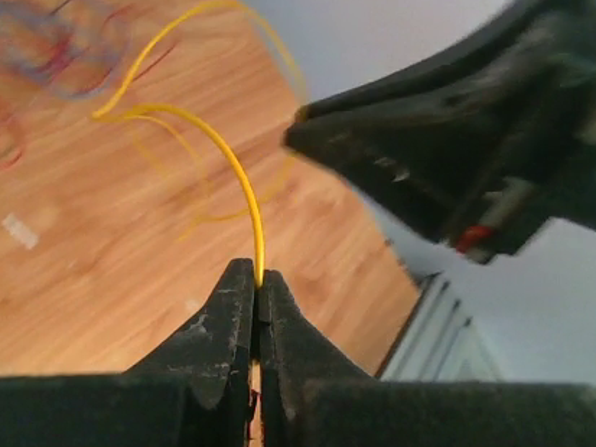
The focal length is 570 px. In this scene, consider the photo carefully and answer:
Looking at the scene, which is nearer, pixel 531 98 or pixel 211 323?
pixel 211 323

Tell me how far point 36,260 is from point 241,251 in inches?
7.33

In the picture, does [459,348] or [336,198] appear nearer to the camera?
[336,198]

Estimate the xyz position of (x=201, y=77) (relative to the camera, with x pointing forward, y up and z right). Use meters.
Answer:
(0.544, 0.144, -0.095)

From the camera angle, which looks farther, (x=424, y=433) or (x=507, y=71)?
(x=507, y=71)

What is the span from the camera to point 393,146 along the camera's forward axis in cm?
22.2

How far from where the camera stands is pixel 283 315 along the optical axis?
107mm

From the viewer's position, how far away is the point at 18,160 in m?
0.375

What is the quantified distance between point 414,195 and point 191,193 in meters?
0.286

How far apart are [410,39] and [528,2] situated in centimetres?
46.5

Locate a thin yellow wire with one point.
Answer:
(246, 180)

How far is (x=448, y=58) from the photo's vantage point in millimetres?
219

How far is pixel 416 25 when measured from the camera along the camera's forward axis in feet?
2.059

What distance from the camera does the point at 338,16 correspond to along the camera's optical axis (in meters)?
0.663

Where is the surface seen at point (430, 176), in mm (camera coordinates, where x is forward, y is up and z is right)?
(222, 18, 51)

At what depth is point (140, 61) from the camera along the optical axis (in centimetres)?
48.9

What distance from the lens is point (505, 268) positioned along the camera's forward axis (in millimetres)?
721

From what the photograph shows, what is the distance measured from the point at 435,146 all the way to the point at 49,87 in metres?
0.322
